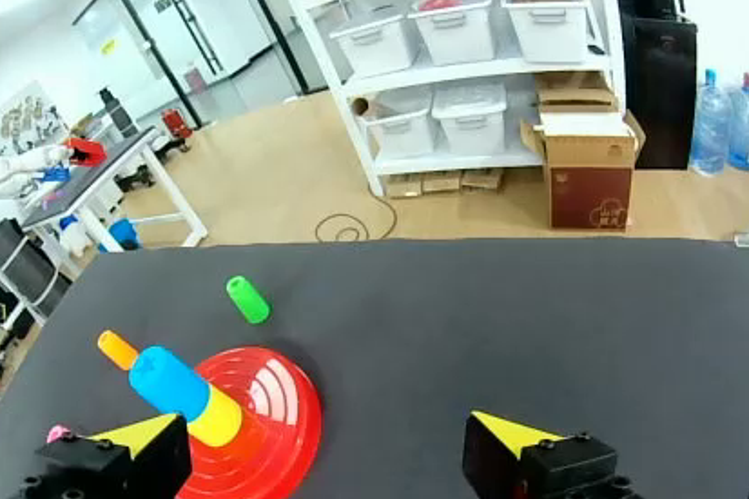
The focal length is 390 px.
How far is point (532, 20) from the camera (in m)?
0.901
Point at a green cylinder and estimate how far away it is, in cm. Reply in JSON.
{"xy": [249, 302], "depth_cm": 40.5}
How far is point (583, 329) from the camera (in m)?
0.272
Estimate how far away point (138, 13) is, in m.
3.174
